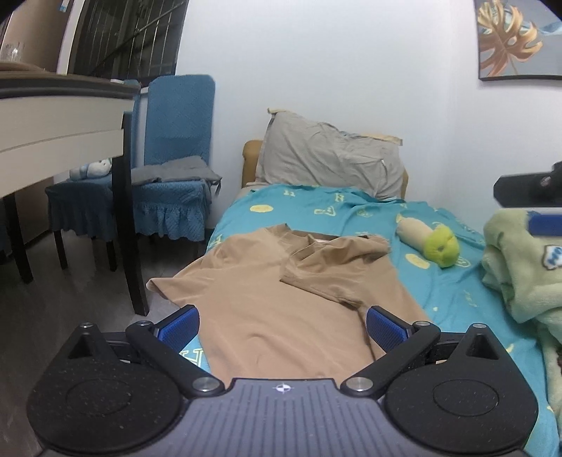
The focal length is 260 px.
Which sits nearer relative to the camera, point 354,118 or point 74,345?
point 74,345

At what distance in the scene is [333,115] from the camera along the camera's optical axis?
1.185 metres

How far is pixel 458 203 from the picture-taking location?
3.759 feet

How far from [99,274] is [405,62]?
1898 mm

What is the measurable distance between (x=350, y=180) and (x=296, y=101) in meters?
0.489

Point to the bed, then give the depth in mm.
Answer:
(457, 299), 439 mm

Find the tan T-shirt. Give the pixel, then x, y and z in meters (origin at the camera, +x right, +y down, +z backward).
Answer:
[298, 295], at (0.026, 0.076, -0.388)

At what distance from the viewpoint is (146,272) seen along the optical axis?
3.537 ft

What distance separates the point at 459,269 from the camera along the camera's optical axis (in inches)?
22.64

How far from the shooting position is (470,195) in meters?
1.055

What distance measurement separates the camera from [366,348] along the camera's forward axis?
295 mm

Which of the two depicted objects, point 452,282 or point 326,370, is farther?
point 452,282

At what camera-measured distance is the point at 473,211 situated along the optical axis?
3.387 feet

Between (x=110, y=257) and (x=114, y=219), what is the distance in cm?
19.8

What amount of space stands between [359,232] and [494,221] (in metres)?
0.372

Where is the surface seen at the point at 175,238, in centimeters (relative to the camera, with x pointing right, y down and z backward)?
(-42.6, -2.7, -99.6)

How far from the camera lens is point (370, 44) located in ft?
3.345

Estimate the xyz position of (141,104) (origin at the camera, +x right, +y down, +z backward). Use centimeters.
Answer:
(-74.9, -75.0, -111.0)

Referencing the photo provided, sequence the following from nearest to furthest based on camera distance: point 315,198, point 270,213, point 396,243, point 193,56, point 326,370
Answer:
point 326,370
point 396,243
point 270,213
point 315,198
point 193,56
